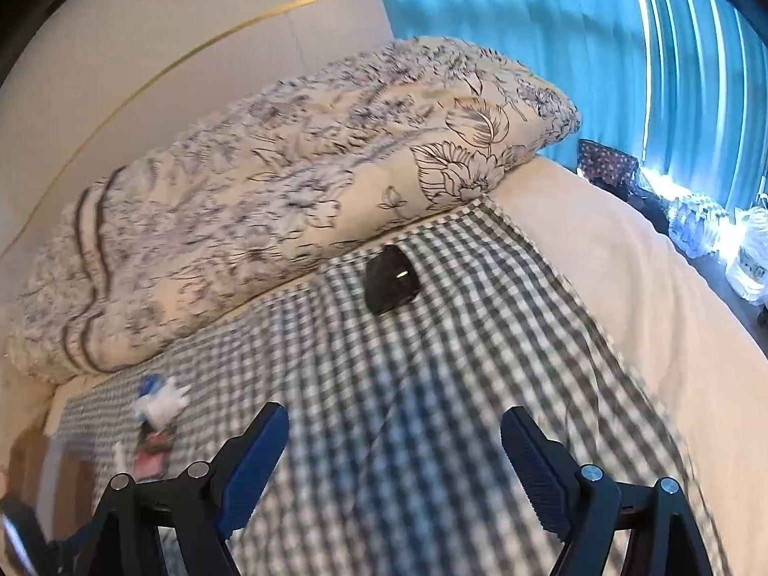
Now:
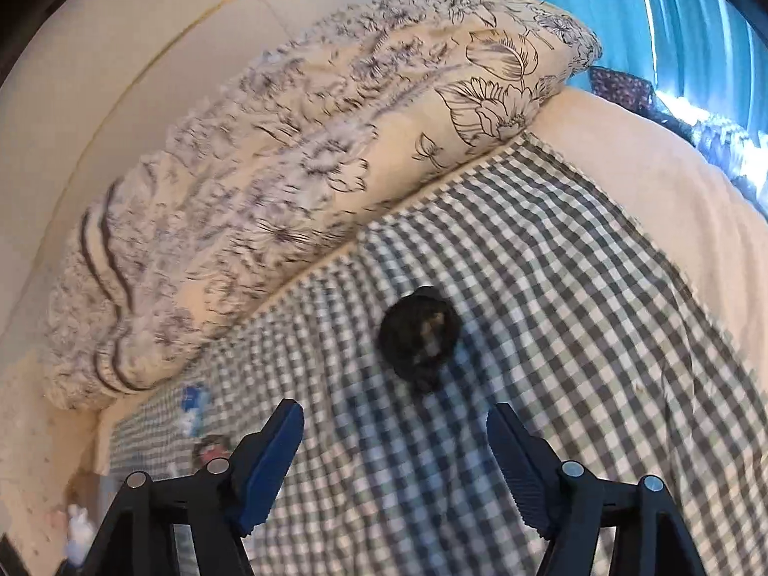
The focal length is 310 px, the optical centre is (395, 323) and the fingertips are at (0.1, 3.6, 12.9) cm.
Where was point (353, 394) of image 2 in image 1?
[289, 399]
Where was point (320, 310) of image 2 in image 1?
[275, 325]
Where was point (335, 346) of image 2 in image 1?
[282, 357]
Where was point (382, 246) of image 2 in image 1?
[339, 279]
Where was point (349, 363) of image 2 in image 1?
[291, 373]
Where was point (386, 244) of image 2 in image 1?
[342, 277]
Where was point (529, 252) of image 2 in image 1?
[459, 299]
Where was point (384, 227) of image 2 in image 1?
[343, 263]
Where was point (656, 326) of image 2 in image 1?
[566, 369]
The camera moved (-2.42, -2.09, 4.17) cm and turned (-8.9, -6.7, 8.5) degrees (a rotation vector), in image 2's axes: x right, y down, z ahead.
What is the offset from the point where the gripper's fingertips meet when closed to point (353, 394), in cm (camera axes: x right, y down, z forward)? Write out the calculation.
Same point in image 1: (289, 399)
Lens distortion: too large to triangulate
Estimated depth ≈ 25.8 cm
Right of the camera ≈ -3.6 cm
Down from the camera ≈ 6.1 cm
From the fingertips = (right, down, depth) − fingertips = (-3.6, 6.1, 25.8) − (0.1, 3.6, 12.9) = (-3.7, 2.5, 12.9) cm
Would closing now pinch that exact spot? no
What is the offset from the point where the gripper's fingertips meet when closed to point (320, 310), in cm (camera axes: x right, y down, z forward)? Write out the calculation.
Same point in image 1: (275, 325)
Lens distortion: too large to triangulate
Estimated depth ≈ 31.8 cm
Right of the camera ≈ -7.9 cm
Down from the camera ≈ -1.3 cm
From the fingertips = (right, down, depth) − fingertips = (-7.9, -1.3, 31.8) − (0.1, 3.6, 12.9) = (-8.0, -4.9, 18.9) cm
Would closing now pinch that exact spot? no
